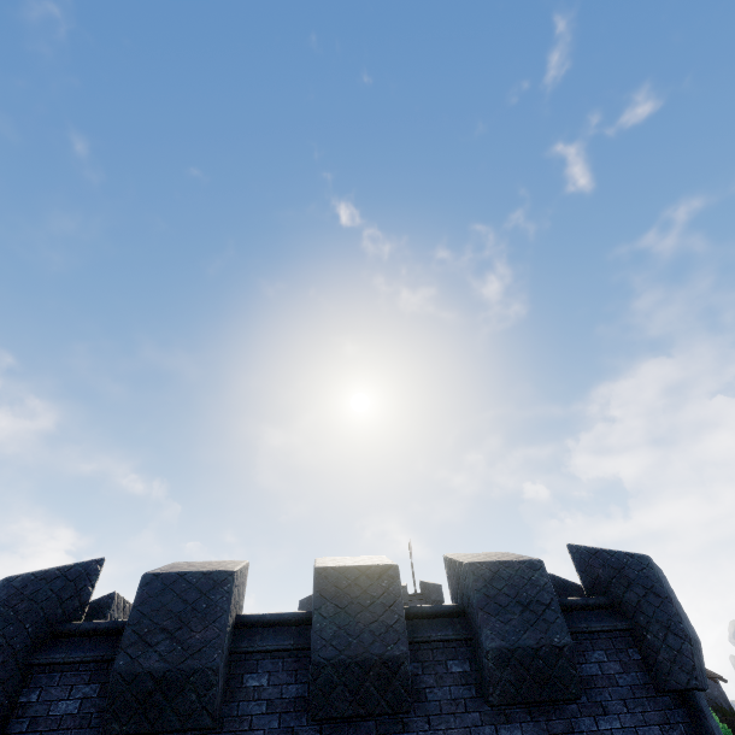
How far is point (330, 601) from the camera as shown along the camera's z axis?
569 centimetres

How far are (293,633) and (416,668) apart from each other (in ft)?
6.28

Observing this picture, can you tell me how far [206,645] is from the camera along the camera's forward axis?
5178 mm

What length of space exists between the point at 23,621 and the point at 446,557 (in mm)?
6669

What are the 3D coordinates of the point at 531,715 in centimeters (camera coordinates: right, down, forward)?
(235, 505, 541)

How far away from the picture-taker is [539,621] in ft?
19.1

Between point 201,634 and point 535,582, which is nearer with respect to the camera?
point 201,634

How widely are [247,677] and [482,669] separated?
3393mm

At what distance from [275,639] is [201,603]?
123 cm

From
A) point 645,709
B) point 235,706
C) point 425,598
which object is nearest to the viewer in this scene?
point 235,706

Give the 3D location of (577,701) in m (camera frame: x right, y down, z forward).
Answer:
(3.09, 4.99, 5.57)

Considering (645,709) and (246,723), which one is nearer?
(246,723)

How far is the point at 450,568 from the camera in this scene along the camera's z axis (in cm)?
707

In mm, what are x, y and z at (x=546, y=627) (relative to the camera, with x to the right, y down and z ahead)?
(2712, 4022, 5768)

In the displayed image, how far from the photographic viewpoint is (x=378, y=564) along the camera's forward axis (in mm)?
6163

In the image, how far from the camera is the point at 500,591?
606 centimetres

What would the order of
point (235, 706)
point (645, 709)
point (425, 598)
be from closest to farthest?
point (235, 706), point (645, 709), point (425, 598)

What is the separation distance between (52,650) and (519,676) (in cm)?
665

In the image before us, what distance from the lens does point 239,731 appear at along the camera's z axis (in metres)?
4.98

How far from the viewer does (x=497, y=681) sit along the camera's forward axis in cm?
536

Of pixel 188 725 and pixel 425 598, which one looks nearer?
pixel 188 725

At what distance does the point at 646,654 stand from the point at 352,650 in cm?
472

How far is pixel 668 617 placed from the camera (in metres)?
6.09
